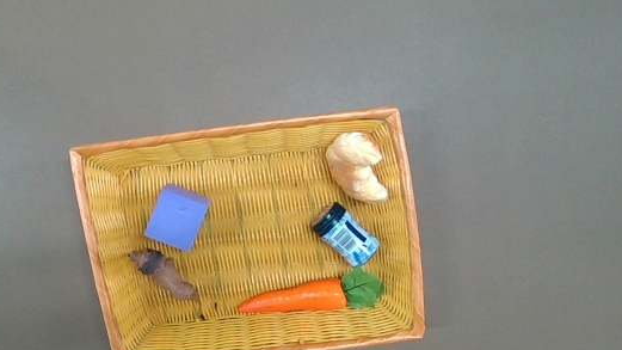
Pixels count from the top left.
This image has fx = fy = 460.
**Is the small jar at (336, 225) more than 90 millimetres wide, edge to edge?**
no

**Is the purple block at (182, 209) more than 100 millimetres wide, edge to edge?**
no

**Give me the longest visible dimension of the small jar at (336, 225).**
82 millimetres

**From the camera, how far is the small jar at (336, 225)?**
567 millimetres

